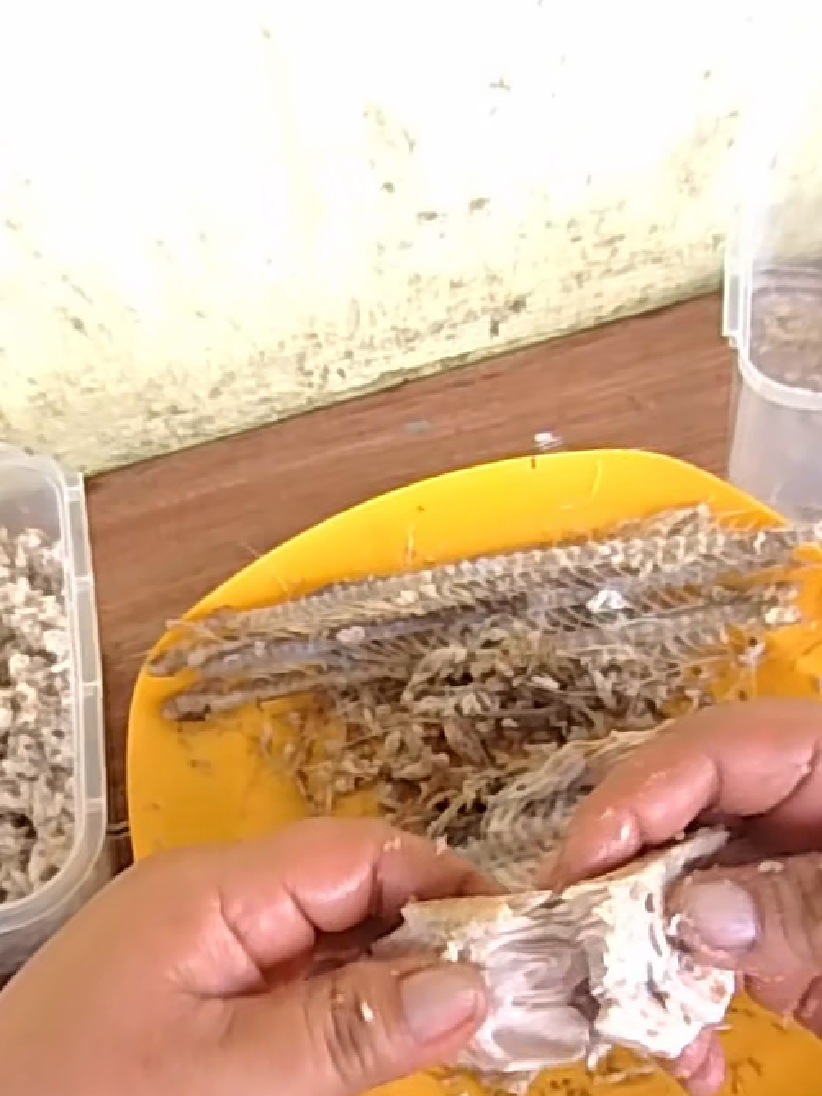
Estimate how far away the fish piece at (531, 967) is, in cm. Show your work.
Endpoints: (376, 942), (717, 853)
Actual span ≈ 6.9 cm
Span in pixels = √((717 − 376)² + (942 − 853)²) = 352 px
Focal length ≈ 1030 px
Depth = focal length × actual span / span in pixels = 1030 × 6.9 / 352 = 20.2 cm
